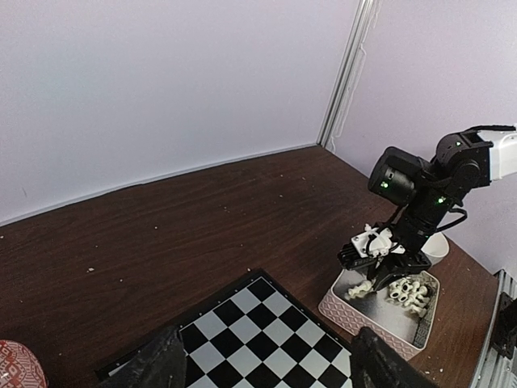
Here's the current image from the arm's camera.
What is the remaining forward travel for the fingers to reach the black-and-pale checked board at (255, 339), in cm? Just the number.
15.3
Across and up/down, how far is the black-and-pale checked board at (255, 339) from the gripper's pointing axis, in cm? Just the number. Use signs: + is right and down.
(-1.6, 20.1)
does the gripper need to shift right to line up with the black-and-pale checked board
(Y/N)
N
